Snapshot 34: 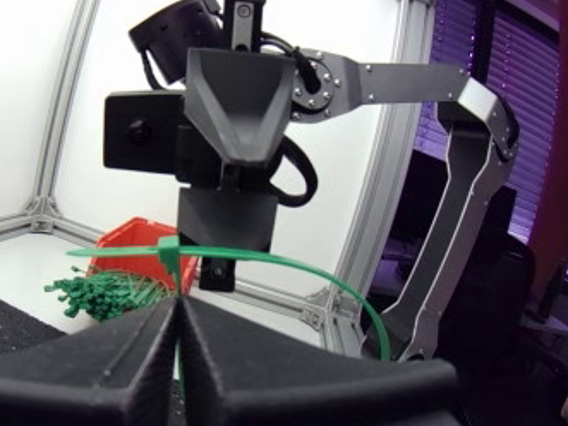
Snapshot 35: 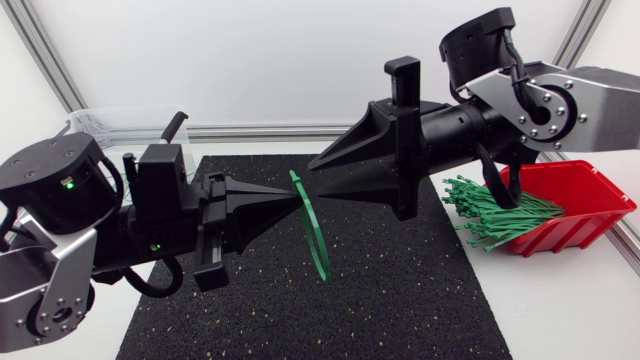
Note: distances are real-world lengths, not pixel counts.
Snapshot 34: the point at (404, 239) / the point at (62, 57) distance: 1.569 m.
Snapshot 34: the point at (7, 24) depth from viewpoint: 0.529 m.
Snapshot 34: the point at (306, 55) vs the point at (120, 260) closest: The point at (306, 55).
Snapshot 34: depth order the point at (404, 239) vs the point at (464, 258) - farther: The point at (404, 239).
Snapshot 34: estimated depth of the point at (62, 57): 0.735 m.
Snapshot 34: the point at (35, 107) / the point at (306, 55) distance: 0.718 m.
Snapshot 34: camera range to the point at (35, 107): 0.705 m.
